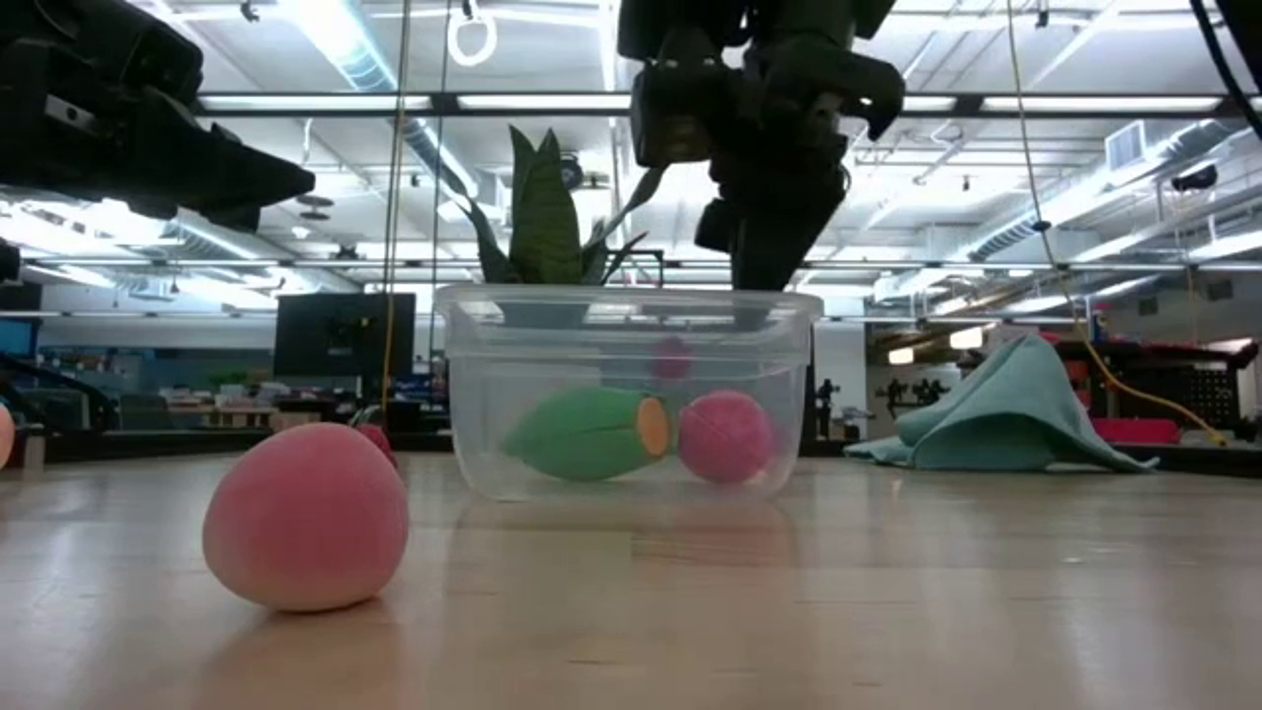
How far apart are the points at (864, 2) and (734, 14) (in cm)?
7.8
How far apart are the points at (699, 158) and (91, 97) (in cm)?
33.8
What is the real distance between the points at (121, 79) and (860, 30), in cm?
43.0
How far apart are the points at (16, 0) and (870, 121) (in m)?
0.48
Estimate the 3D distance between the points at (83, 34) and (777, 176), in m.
0.39
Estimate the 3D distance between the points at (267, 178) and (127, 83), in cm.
9.8
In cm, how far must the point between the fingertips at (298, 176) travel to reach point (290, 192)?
1.4
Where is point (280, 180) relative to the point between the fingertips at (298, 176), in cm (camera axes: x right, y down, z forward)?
-0.4, 0.6, -1.3
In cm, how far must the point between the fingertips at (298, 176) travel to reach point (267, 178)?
1.9
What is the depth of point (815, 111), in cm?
27.7
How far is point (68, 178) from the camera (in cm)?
31.3
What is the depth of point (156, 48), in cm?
37.7
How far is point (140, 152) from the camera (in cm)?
34.3
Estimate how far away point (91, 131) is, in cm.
32.8
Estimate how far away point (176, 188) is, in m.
0.36
